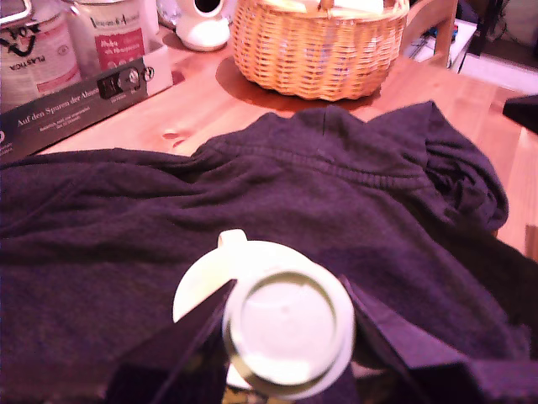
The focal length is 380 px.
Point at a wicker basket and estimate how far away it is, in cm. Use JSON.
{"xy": [316, 47], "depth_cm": 44.4}
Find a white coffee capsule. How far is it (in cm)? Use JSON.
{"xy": [287, 326], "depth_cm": 9.8}
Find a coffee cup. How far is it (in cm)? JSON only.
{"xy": [195, 285], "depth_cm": 19.7}
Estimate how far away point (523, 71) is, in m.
2.557
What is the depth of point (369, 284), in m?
0.288
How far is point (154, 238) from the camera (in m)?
0.292
